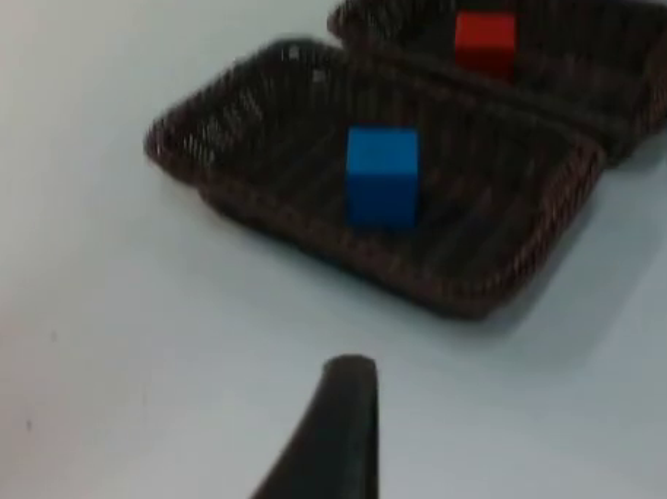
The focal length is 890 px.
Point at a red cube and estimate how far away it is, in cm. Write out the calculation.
Location: (486, 35)
Endpoints: (456, 44), (516, 47)
Size in the image = sqrt((516 - 456)^2 + (47 - 44)^2) = 60 px
True size ≈ 4.8 cm
Distance from the camera = focal length * true size / size in the image = 890 * 4.8 / 60 = 71.2 cm
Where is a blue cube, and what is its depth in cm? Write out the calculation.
Location: (383, 155)
Endpoints: (382, 129), (382, 226)
Size in the image = 226 - 129 = 97 px
True size ≈ 6.9 cm
Distance from the camera = focal length * true size / size in the image = 890 * 6.9 / 97 = 63.3 cm
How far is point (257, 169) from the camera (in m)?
0.673
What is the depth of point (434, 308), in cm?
57.3
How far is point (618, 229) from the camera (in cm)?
64.2
